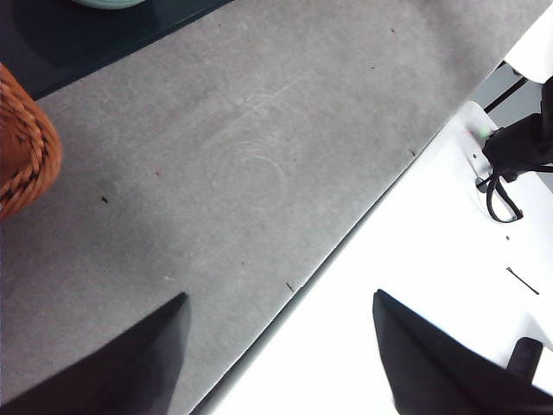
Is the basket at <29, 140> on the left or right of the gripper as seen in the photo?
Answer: Left
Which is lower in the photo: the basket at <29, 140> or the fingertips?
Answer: The fingertips
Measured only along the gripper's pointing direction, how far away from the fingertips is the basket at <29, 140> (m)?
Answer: ~0.111 metres
